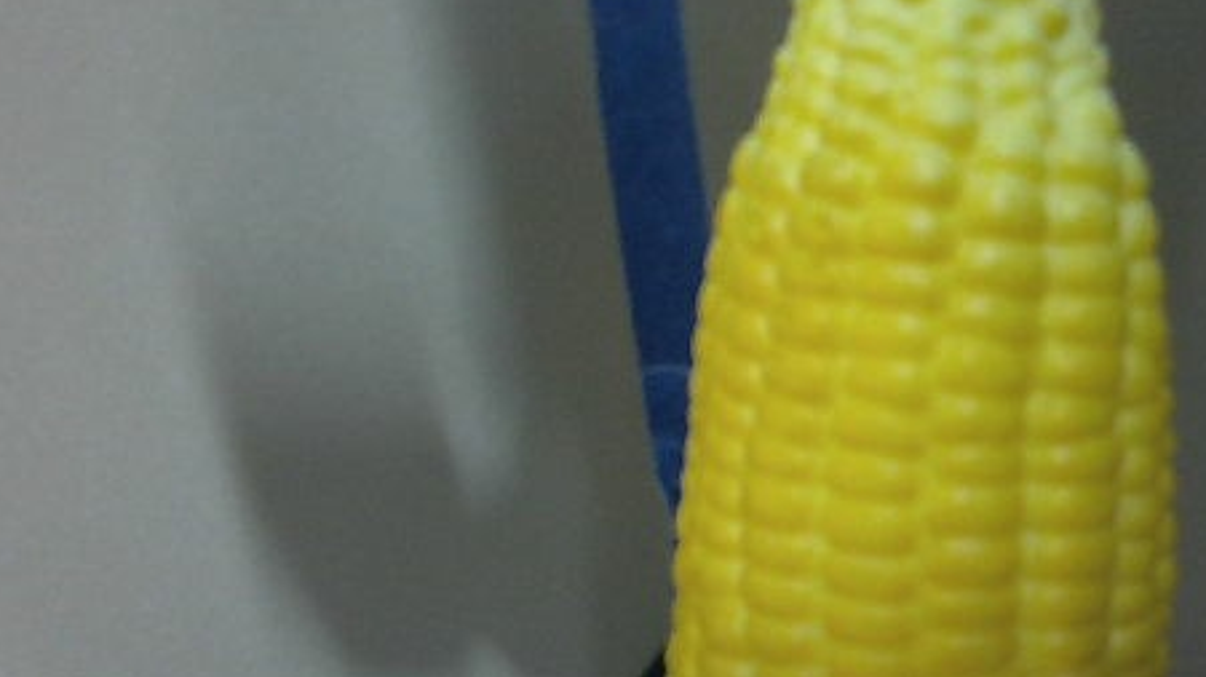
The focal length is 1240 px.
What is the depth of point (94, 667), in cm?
15.1
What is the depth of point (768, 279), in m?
0.10
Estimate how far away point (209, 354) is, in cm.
14.4
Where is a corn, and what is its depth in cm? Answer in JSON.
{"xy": [926, 517], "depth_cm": 9.5}
